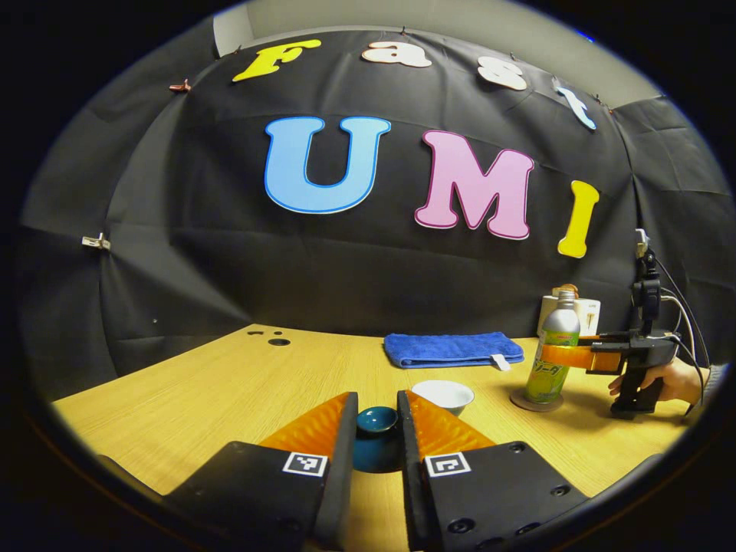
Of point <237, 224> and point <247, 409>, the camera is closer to point <247, 409>.
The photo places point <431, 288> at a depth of 62.3 cm.
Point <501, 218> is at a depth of 58.8 cm.
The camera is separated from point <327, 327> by 63.8 cm.
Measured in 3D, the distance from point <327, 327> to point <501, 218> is 58.4 cm.
